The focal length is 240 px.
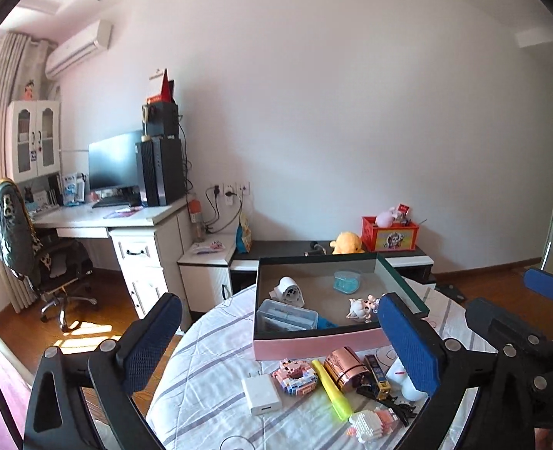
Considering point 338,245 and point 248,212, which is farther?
point 248,212

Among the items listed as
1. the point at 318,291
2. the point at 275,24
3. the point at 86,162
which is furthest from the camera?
the point at 86,162

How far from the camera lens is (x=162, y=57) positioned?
122.1cm

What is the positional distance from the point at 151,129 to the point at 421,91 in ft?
5.72

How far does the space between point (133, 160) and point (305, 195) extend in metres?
1.14

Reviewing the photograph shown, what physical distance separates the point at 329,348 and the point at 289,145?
1268mm

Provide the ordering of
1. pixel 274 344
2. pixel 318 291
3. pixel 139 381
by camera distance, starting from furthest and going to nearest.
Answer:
1. pixel 318 291
2. pixel 274 344
3. pixel 139 381

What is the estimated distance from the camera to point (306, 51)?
120.2cm

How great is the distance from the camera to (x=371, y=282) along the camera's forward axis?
1.636 feet

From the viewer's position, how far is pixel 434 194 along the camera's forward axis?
1.42 metres

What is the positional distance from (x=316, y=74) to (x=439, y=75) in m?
0.96

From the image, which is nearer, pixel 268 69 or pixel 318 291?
pixel 318 291

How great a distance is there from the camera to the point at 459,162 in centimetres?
133.9

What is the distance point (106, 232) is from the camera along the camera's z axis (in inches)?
39.78

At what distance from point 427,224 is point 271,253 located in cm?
115.9

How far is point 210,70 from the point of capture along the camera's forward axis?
1258 mm

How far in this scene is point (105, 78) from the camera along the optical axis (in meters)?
1.25

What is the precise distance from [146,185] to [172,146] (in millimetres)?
265

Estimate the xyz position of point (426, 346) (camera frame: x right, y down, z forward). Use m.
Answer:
(0.054, 0.043, 0.064)

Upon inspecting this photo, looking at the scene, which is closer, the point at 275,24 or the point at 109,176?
the point at 275,24

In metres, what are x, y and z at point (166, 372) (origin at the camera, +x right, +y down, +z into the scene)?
(-0.163, 0.218, 0.275)

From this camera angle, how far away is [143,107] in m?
1.05

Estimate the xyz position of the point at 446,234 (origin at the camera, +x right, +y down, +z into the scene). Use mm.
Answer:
(1327, 75, 1506)
